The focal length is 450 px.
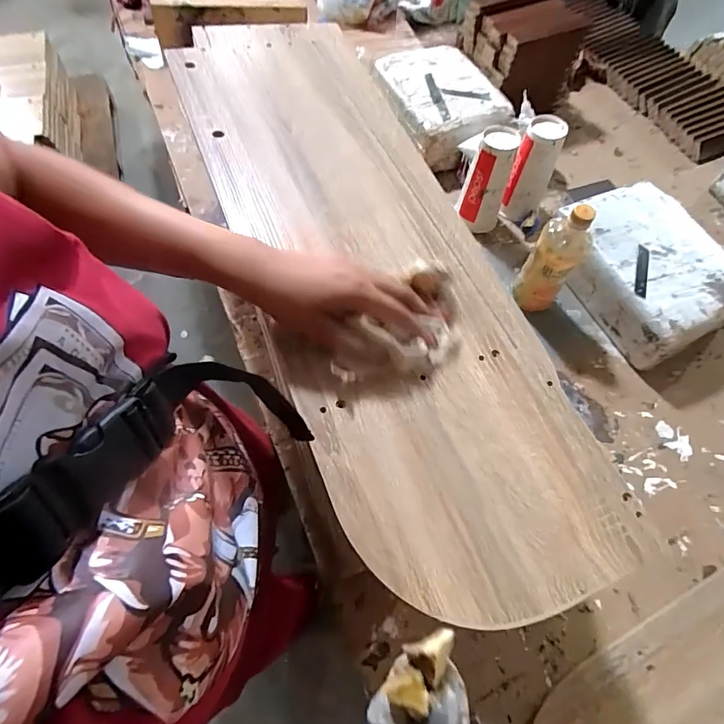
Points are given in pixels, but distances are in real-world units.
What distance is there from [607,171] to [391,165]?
68.1 cm

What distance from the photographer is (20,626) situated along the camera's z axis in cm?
17.1

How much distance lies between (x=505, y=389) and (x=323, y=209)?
0.282 metres

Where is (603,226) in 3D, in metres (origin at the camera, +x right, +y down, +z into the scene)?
(0.400, -0.225, 0.748)

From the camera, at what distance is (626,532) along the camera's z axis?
35.6cm

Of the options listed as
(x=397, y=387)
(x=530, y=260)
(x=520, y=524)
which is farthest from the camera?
(x=530, y=260)

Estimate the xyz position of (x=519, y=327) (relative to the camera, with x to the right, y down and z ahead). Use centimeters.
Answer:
(16.0, -3.5, 45.7)

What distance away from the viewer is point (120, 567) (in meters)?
0.203

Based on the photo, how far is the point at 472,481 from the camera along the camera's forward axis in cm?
36.2

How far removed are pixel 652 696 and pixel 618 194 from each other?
28.73 inches

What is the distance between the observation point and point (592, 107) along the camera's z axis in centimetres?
107.5

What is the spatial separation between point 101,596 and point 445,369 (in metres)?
0.303

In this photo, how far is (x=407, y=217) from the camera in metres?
0.518

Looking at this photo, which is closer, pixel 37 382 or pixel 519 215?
pixel 37 382

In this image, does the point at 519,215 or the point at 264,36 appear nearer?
the point at 264,36

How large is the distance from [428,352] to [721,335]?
2.130 ft

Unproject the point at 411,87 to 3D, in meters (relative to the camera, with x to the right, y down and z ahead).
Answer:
(0.106, -0.581, 0.954)

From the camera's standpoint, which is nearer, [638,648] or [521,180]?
[638,648]

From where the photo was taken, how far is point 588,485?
1.222ft

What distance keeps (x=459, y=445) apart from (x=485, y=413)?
40 millimetres

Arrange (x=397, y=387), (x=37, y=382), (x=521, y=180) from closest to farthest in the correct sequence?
1. (x=37, y=382)
2. (x=397, y=387)
3. (x=521, y=180)

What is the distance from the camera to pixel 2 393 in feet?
0.595

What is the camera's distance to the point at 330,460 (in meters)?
0.357
